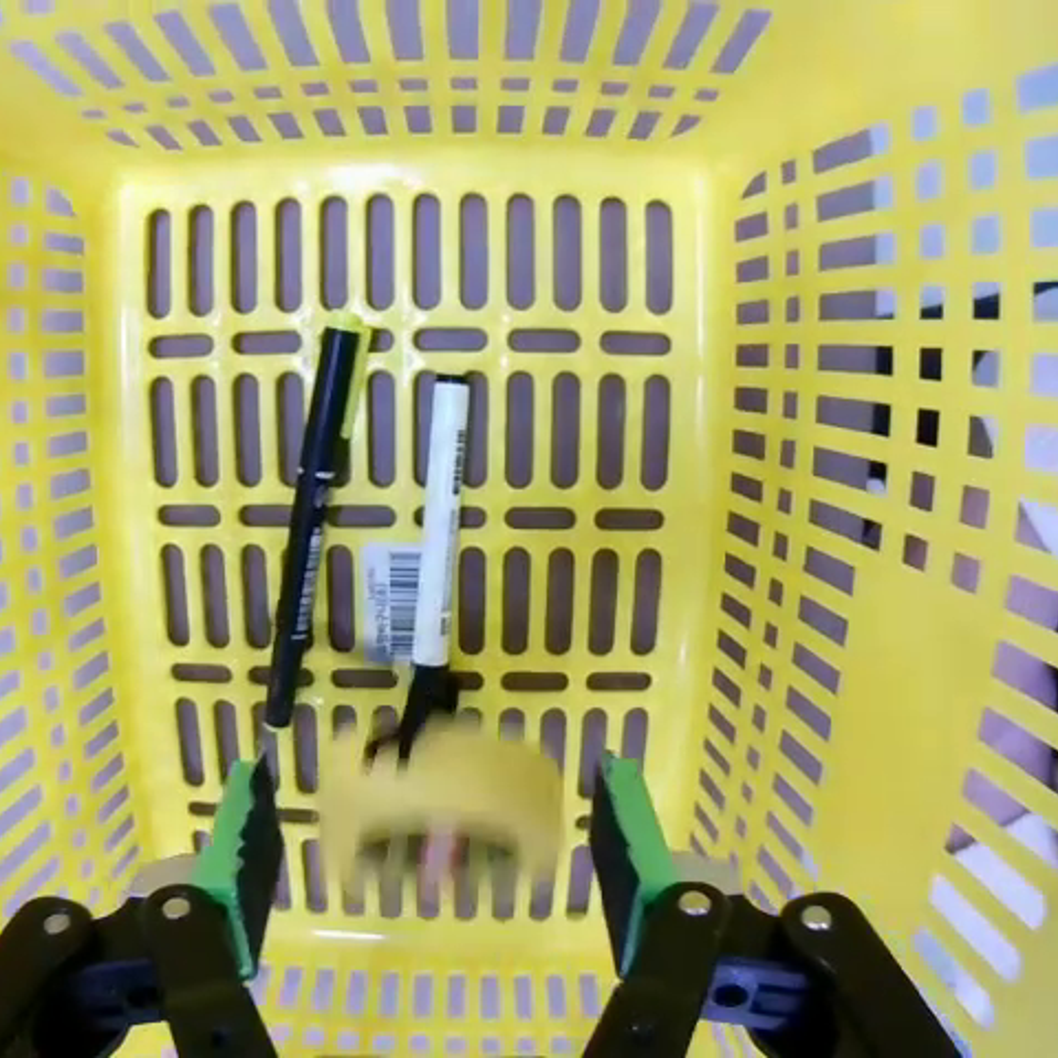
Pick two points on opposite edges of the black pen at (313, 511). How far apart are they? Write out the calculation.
Actual size ≈ 12.6 cm
Endpoints: (276, 728), (345, 331)
Size in pixels = √((345 − 276)² + (728 − 331)²) = 403 px
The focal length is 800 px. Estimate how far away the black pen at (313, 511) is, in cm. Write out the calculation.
Depth = focal length × actual size ÷ size in pixels = 800 × 12.6 ÷ 403 = 25.0 cm
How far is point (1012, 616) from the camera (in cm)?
10.8
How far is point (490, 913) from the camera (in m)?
0.275
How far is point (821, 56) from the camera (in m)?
0.133
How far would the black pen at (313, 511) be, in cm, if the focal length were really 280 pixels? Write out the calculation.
Depth = focal length × actual size ÷ size in pixels = 280 × 12.6 ÷ 403 = 8.8 cm
